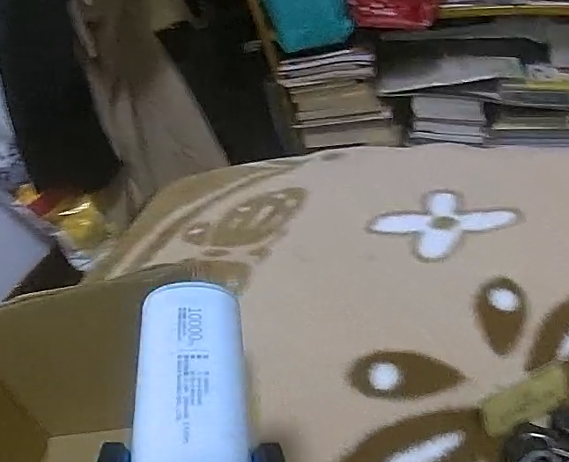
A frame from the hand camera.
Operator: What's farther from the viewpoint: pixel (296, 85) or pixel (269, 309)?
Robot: Pixel (296, 85).
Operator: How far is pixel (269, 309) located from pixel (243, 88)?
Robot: 893 mm.
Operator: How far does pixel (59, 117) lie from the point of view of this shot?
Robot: 974 mm.
